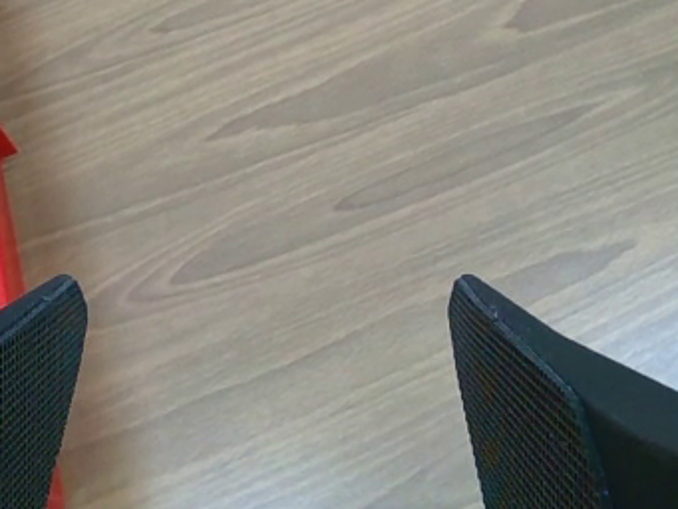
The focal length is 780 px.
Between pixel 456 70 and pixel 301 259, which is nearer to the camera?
pixel 301 259

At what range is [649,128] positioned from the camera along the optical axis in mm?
427

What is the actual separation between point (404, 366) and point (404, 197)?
0.303ft

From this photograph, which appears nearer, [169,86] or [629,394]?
[629,394]

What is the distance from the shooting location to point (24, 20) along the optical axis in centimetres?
49.1

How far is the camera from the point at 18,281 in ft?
1.279

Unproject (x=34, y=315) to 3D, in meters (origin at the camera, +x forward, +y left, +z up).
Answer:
(0.122, 0.048, -0.010)

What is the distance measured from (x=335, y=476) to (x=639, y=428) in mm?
295

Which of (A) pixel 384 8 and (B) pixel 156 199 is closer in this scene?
(B) pixel 156 199

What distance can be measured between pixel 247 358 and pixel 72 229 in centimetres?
12.6

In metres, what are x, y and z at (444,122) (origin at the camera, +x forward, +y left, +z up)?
(0.437, -0.059, 0.074)

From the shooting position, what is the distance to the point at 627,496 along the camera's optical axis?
0.244 feet

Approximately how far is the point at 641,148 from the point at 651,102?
31mm

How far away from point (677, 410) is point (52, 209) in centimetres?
39.8

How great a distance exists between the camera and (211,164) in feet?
1.427

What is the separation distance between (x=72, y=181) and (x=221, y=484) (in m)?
0.191

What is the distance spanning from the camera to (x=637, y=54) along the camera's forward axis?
0.448 metres

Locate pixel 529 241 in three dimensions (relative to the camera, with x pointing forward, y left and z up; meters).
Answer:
(0.404, -0.097, 0.007)

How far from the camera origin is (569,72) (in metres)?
0.446

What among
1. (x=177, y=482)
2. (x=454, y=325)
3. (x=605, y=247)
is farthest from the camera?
(x=605, y=247)

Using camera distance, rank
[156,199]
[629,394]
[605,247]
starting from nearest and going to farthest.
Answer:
[629,394] → [605,247] → [156,199]

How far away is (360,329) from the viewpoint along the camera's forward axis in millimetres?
390

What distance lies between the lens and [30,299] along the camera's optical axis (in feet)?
0.421
